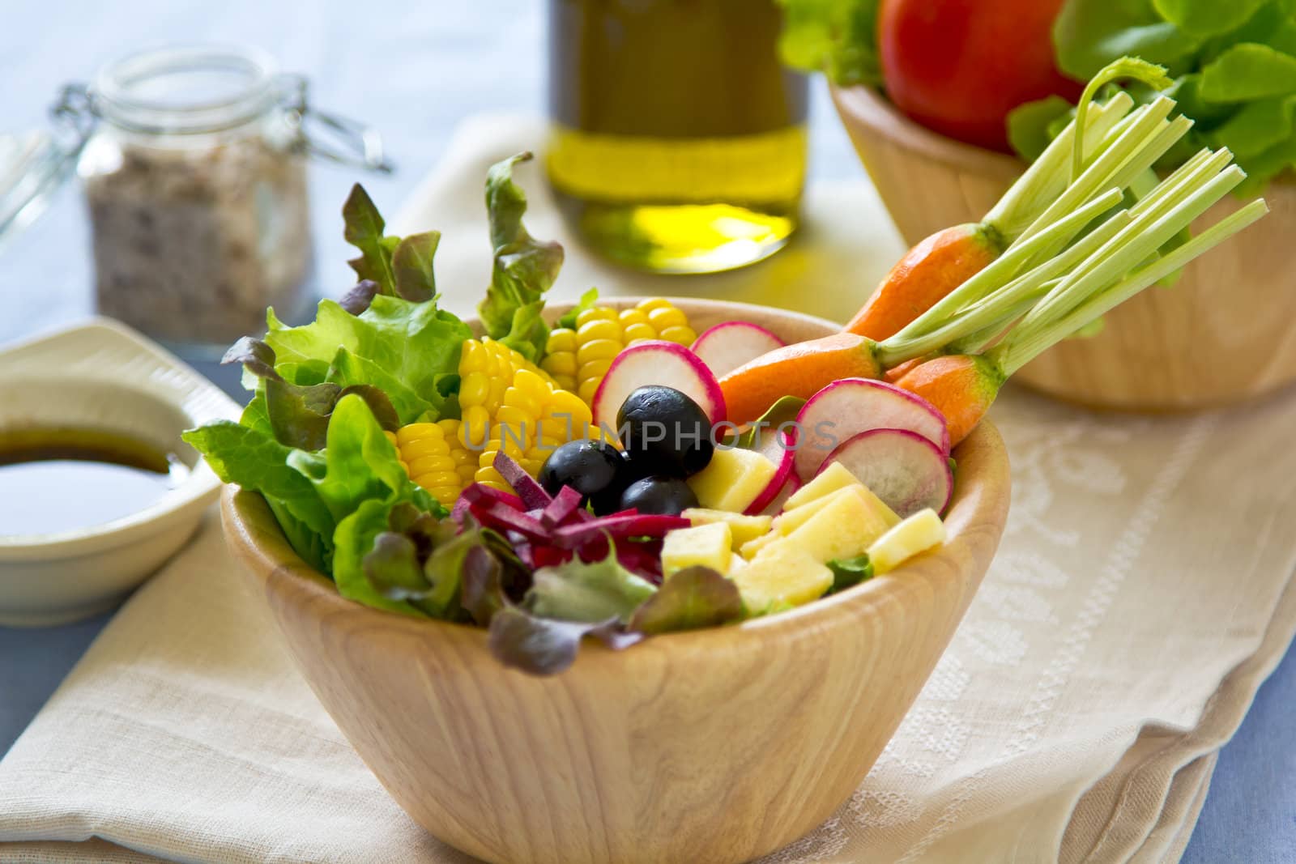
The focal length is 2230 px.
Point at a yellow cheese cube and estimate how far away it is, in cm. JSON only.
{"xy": [833, 487], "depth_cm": 46.2}
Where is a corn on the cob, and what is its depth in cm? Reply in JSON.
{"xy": [492, 423], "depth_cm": 50.3}
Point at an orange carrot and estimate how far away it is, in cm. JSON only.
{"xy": [1016, 210], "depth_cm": 52.7}
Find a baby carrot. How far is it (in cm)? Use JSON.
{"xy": [1097, 293], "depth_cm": 50.0}
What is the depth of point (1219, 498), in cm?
62.3
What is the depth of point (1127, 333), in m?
0.63
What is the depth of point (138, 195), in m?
0.69
